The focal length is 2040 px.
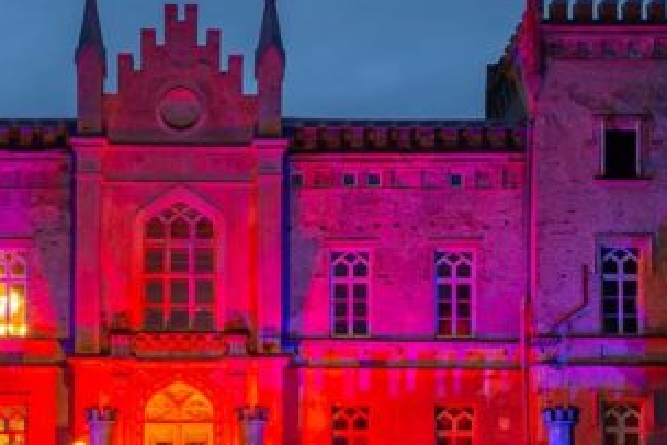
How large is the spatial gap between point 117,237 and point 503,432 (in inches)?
365

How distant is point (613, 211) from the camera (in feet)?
146

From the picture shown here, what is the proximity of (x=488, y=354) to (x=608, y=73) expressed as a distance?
6.63m

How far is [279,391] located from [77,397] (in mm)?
4233

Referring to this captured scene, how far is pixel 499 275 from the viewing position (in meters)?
44.5

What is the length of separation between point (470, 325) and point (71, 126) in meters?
9.67

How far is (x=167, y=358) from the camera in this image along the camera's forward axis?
42.4 m

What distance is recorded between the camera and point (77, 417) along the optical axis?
4234 centimetres

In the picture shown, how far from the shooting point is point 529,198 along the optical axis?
146 feet

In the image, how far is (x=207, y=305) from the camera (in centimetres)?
4371

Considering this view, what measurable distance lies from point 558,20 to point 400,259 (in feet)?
20.5

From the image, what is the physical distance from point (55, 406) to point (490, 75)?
1481 centimetres

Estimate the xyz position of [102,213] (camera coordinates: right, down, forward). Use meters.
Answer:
(-4.93, -0.19, 43.31)

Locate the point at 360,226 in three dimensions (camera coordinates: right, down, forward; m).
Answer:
(0.59, 0.10, 44.41)

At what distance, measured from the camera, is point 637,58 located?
45.0 m

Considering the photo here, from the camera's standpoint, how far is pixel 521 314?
145 ft

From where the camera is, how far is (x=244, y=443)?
40395mm

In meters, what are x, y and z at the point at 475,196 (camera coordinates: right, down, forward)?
(3.06, -0.57, 44.78)
